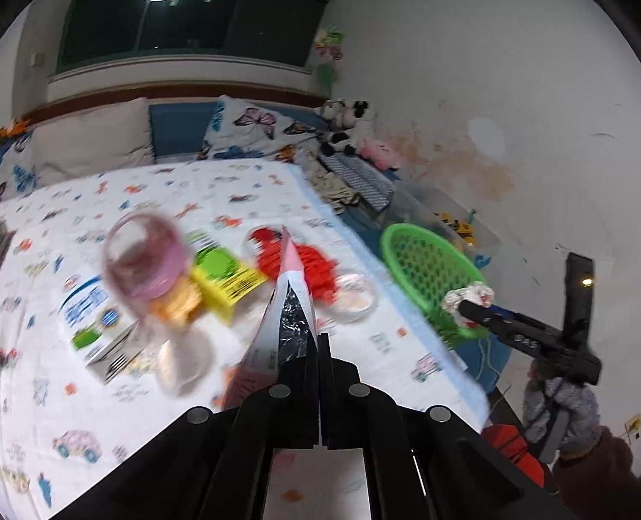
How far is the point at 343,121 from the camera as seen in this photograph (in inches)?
51.20

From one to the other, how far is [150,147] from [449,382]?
4.281 feet

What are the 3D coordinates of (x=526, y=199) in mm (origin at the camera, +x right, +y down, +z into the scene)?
(791, -245, 749)

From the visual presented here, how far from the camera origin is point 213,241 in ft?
0.888

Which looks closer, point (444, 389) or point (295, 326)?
point (295, 326)

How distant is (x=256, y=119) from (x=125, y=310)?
1163 millimetres

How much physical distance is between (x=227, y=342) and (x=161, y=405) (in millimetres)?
92

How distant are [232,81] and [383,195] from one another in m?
1.354

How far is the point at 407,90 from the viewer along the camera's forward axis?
110.5 cm

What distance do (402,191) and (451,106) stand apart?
53.9cm

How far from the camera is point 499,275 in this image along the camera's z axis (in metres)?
0.894

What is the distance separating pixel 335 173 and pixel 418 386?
121.7cm

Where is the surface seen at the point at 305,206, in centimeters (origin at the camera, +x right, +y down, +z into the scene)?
(-2.8, -10.2, 48.3)

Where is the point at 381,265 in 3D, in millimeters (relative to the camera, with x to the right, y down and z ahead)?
(95, 8, 399)

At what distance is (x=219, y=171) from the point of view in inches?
20.18

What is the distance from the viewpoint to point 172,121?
0.949 m

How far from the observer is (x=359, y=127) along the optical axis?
4.123 ft

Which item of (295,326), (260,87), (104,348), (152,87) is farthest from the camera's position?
(260,87)

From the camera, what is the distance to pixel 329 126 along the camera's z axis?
1388 mm

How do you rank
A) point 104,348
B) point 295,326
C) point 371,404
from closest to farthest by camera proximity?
point 371,404, point 295,326, point 104,348

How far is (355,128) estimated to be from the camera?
126.9 cm

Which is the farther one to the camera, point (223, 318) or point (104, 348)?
point (223, 318)

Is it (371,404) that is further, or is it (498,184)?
(498,184)
